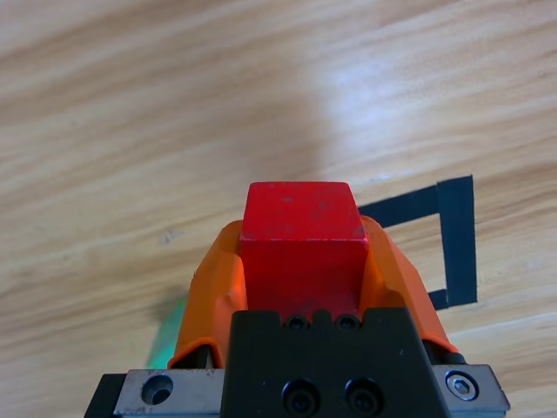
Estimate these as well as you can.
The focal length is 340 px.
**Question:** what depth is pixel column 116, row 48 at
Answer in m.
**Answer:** 0.157 m

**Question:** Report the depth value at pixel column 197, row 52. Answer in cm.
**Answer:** 15.8 cm

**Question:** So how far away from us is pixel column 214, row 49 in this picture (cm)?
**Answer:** 15.7 cm

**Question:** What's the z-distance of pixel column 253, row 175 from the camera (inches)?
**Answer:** 7.5 in

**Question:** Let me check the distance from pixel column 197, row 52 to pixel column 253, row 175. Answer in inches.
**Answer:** 2.6 in

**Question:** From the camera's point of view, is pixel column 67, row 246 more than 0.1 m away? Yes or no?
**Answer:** yes

